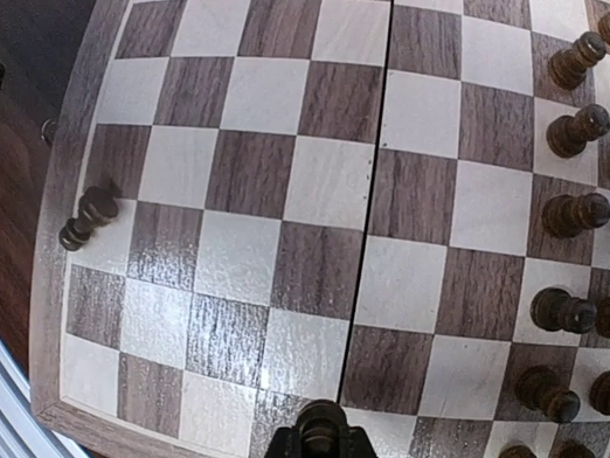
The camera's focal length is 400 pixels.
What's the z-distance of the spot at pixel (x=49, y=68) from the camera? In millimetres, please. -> Roughly 188mm from the viewpoint.
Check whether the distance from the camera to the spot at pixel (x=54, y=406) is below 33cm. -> Yes.
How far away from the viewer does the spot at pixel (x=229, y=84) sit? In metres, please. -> Close to 0.144m.
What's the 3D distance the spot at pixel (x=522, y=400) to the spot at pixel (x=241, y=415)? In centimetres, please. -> My estimate is 10.3cm.
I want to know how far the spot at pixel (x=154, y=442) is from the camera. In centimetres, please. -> Estimated at 13.8cm.
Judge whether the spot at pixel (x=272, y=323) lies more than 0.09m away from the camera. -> Yes.
